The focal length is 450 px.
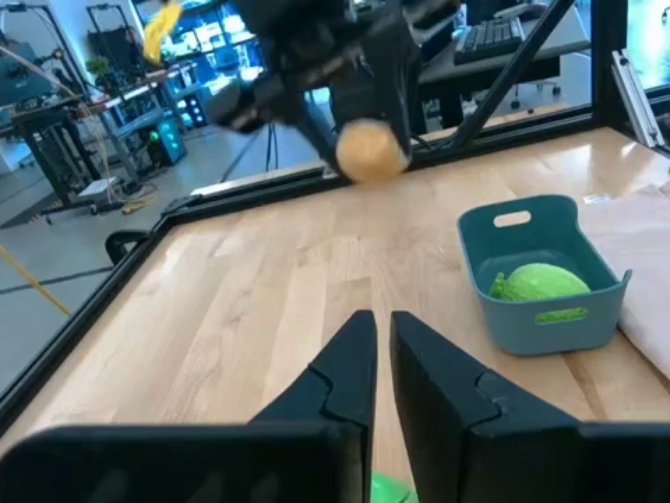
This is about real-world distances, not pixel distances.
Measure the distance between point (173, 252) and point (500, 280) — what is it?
1.647 ft

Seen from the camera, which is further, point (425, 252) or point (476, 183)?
point (476, 183)

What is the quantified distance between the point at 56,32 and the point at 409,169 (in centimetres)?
444.7

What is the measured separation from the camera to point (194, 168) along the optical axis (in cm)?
406.7

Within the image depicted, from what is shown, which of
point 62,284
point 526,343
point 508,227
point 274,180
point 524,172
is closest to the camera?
point 526,343

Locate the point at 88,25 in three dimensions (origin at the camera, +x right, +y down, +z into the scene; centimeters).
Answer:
(-219.1, -200.4, 404.5)

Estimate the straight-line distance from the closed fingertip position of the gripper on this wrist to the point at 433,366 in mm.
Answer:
34

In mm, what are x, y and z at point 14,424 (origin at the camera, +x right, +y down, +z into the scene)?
(-304, 164, 429)

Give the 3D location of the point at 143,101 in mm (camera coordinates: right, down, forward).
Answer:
(-1794, -1402, 4253)

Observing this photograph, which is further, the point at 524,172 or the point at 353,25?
the point at 524,172

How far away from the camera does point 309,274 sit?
52.3 centimetres

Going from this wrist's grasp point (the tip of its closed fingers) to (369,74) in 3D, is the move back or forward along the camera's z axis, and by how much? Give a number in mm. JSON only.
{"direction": "forward", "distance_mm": 179}

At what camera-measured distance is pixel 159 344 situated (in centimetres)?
48.1

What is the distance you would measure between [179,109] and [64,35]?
1088mm

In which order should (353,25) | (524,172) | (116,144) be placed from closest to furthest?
1. (353,25)
2. (524,172)
3. (116,144)

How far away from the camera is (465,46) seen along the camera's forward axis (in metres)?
1.03

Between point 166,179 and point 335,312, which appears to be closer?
point 335,312

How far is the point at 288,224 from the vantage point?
667 millimetres

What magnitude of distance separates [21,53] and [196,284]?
14.071ft

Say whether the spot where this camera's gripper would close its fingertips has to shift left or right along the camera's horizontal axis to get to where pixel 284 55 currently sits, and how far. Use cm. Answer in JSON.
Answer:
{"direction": "left", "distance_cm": 4.5}

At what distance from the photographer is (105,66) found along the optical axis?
3986 mm

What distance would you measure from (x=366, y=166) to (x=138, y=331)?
368mm

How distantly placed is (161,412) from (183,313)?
155 mm

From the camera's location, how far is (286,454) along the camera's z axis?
3.5 cm

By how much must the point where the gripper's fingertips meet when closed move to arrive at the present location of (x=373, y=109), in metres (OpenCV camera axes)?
(0.012, -0.111, 0.180)

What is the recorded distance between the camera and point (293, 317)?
0.46m

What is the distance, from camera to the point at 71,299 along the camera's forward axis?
257.6 cm
